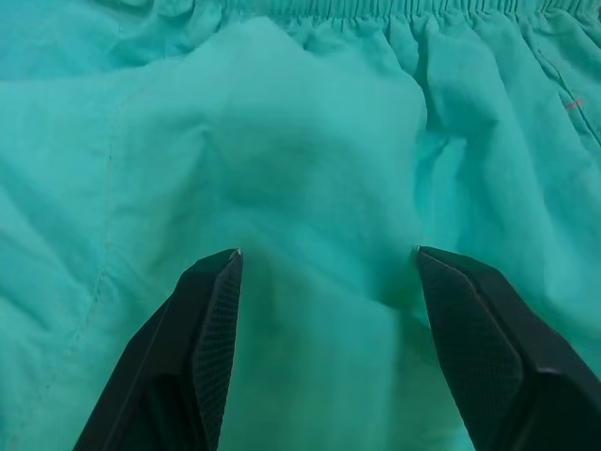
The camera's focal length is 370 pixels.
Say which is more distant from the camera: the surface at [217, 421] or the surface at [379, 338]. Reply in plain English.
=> Between the surface at [217, 421] and the surface at [379, 338], the greater distance from the camera belongs to the surface at [379, 338].
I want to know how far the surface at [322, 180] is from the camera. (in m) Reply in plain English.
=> The camera is separated from the surface at [322, 180] by 0.099 metres.
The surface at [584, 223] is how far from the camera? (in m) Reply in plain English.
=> The distance between the camera and the surface at [584, 223] comes out to 0.101 metres.
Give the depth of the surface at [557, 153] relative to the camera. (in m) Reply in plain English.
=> From the lens, the surface at [557, 153] is about 0.107 metres away.
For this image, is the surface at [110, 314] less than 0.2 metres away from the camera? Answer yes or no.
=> yes
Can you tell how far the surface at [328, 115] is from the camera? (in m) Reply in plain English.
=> The camera sees the surface at [328, 115] at a depth of 0.097 metres.
